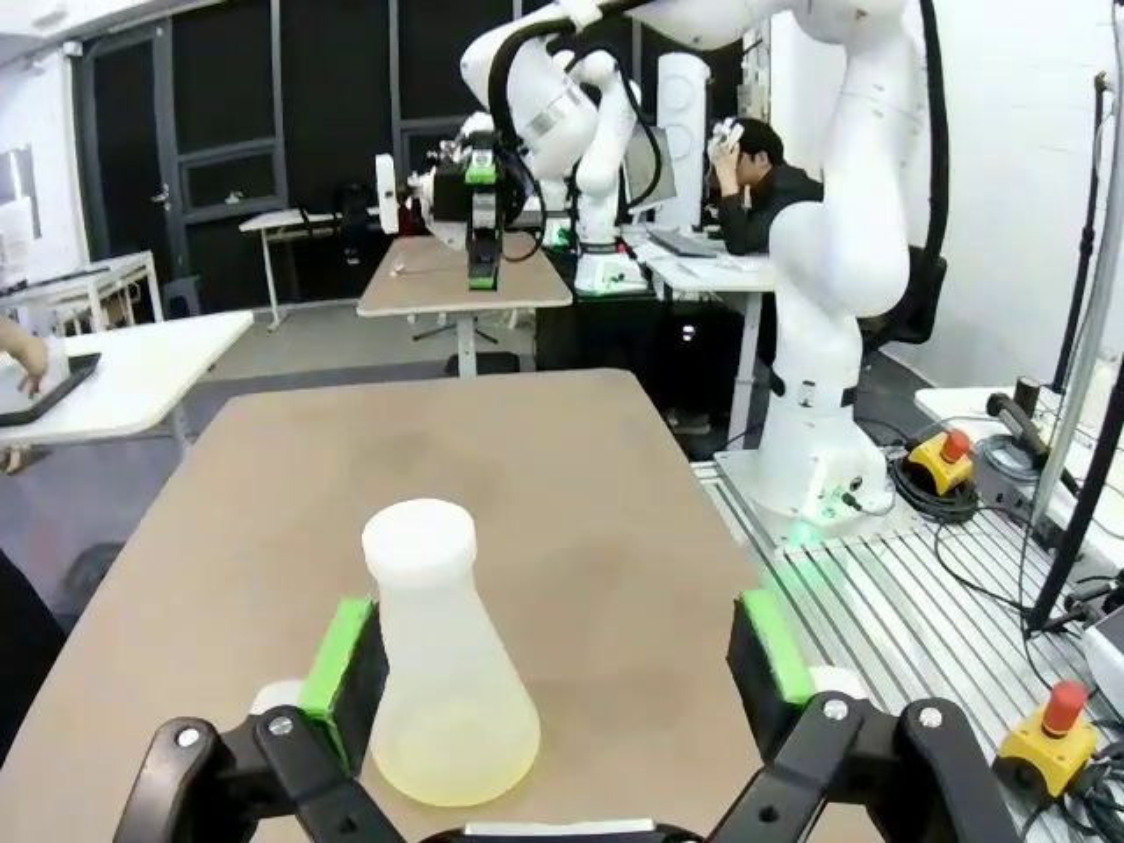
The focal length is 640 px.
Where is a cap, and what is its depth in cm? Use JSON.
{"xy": [418, 543], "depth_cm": 27.3}
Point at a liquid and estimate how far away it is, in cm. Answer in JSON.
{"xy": [459, 750], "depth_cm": 30.6}
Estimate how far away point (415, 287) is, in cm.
185.8
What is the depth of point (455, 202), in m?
0.57
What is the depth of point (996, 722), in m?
0.48
